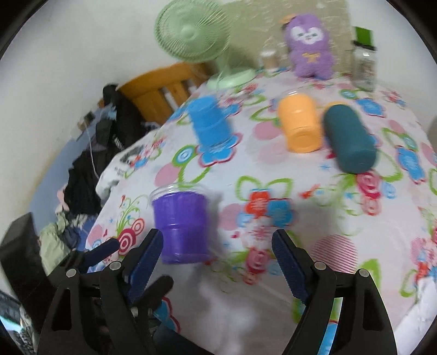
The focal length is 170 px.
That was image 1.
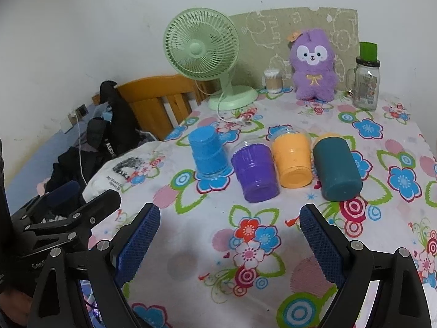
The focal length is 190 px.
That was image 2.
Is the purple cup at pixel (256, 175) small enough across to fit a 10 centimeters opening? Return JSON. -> {"result": true}
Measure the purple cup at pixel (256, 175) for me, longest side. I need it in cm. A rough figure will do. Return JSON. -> {"result_cm": 9}
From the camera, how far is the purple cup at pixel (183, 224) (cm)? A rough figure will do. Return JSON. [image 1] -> {"result_cm": 17}
